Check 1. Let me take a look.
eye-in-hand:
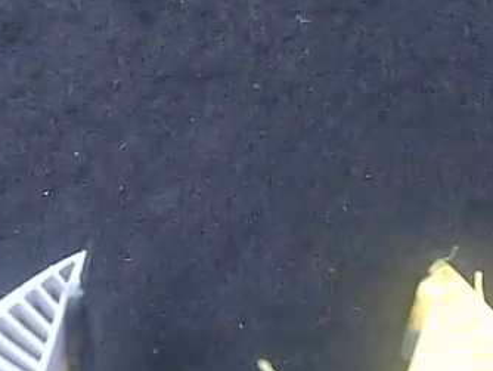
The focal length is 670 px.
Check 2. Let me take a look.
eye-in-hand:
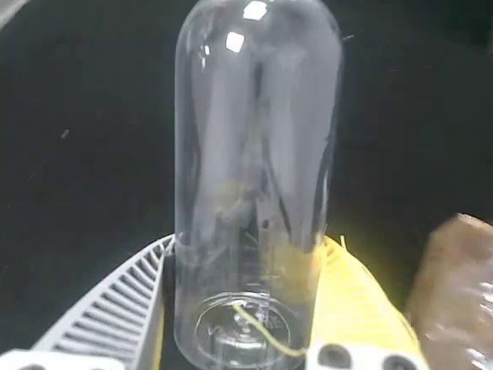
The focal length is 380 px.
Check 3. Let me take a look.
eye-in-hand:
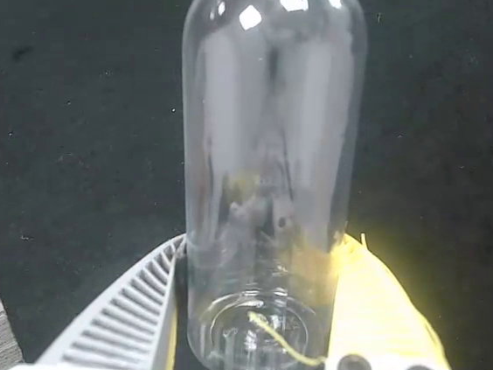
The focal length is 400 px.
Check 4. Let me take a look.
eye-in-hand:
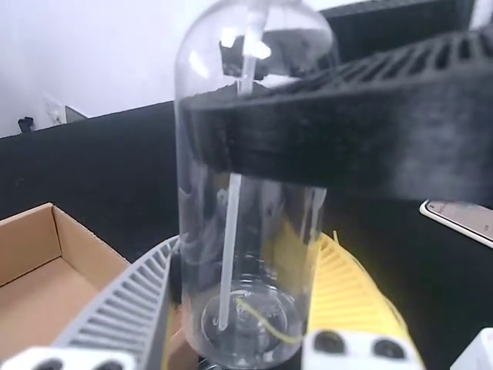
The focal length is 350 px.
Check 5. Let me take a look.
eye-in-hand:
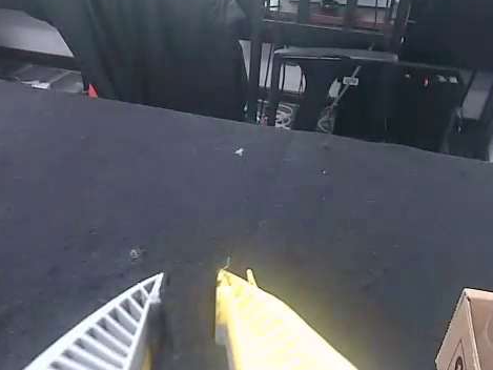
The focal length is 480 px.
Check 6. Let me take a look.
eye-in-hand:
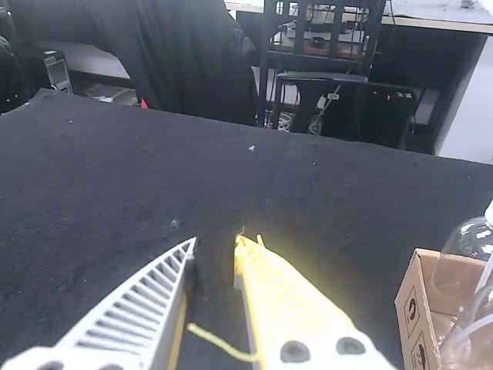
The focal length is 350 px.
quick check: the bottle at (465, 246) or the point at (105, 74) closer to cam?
Closer: the bottle at (465, 246)
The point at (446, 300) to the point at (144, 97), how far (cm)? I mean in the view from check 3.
That's roughly 23.0 centimetres.
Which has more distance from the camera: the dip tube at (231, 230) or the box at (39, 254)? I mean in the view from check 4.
Farther: the box
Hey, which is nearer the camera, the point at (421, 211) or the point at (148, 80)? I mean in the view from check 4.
the point at (421, 211)
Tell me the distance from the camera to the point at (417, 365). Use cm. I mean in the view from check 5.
That's 24.9 centimetres.
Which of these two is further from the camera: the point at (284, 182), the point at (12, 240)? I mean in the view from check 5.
That would be the point at (284, 182).
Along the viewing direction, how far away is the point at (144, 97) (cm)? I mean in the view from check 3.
Estimated at 27.4 centimetres.
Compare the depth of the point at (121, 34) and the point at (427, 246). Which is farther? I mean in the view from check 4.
That would be the point at (121, 34).
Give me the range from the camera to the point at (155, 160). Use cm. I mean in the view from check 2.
It's 38.1 centimetres away.
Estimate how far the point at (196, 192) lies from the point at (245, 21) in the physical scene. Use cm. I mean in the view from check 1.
I'd say 5.8 centimetres.
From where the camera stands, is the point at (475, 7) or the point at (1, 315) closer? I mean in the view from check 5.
The point at (1, 315) is closer to the camera.
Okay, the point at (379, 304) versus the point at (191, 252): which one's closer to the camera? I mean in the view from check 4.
The closer one is the point at (379, 304).
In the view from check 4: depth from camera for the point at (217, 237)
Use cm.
Close to 10.2 centimetres.
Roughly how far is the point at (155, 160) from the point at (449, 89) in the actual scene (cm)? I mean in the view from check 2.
roughly 31.5 centimetres
